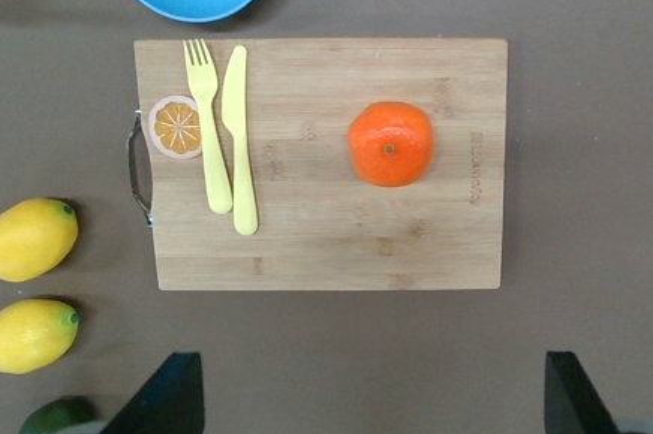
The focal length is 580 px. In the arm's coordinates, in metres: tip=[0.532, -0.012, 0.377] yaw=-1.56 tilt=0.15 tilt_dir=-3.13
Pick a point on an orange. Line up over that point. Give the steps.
Orange: at (393, 135)
Where the gripper would land: (398, 132)
Offset right in the image ≈ -0.005 m
Offset up in the image ≈ -0.003 m
Image right, in the arm's axes = (cos(yaw), sin(yaw)) = (cos(-1.56), sin(-1.56)) = (0.011, -1.000)
Image up, in the arm's axes = (-sin(yaw), cos(yaw)) = (1.000, 0.011)
Move = offset right · image right + offset up · image up = -0.005 · (0.011, -1.000) + (-0.003) · (1.000, 0.011) = (-0.003, 0.005) m
Goal = tip + move = (0.532, -0.012) + (-0.003, 0.005) = (0.529, -0.007) m
Length of the move = √((-0.003)² + 0.005²) = 0.006 m
Lined up before moving (within 0.02 m)? 0.006 < 0.02, so yes
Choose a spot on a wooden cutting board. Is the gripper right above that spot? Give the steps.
Wooden cutting board: at (336, 232)
Where the gripper would land: (398, 132)
Offset right in the image ≈ -0.062 m
Offset up in the image ≈ -0.106 m
Image right, in the arm's axes = (cos(yaw), sin(yaw)) = (cos(-1.56), sin(-1.56)) = (0.011, -1.000)
Image up, in the arm's axes = (-sin(yaw), cos(yaw)) = (1.000, 0.011)
Move = offset right · image right + offset up · image up = -0.062 · (0.011, -1.000) + (-0.106) · (1.000, 0.011) = (-0.107, 0.061) m
Goal = tip + move = (0.532, -0.012) + (-0.107, 0.061) = (0.425, 0.049) m
Length of the move = √((-0.107)² + 0.061²) = 0.123 m
Lined up (within 0.02 m)? 0.123 ≥ 0.02, so no
